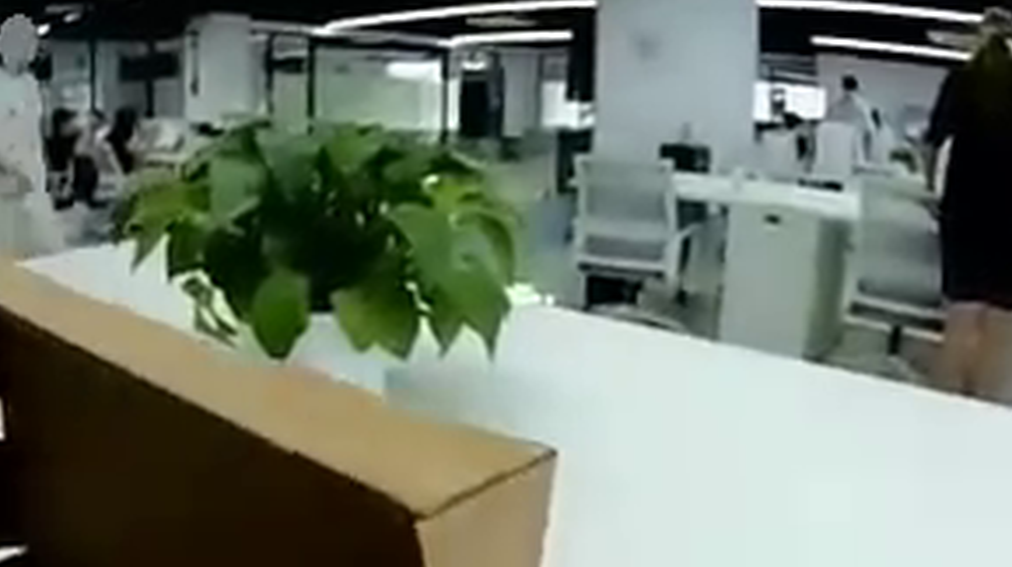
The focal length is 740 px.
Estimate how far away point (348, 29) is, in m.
5.395
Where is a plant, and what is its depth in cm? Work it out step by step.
Position in the image: (376, 229)
Opposite edges: (316, 127), (316, 313)
Size in the image = 313 - 127 = 186 px
True size ~ 15.3 cm
Depth = focal length * true size / size in the image = 740 * 15.3 / 186 = 60.9 cm
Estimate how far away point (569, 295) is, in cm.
354.7
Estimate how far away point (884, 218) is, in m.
2.624
